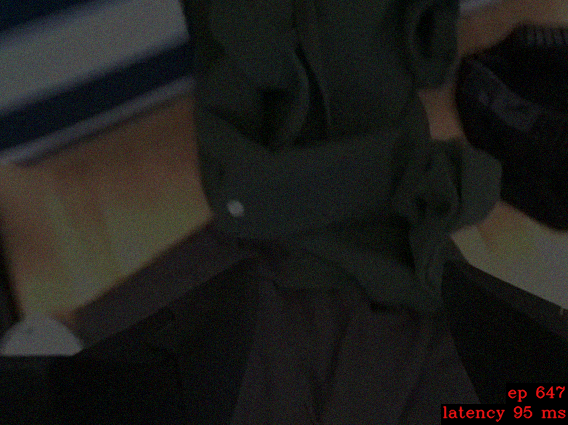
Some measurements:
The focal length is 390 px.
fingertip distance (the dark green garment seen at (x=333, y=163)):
196 millimetres
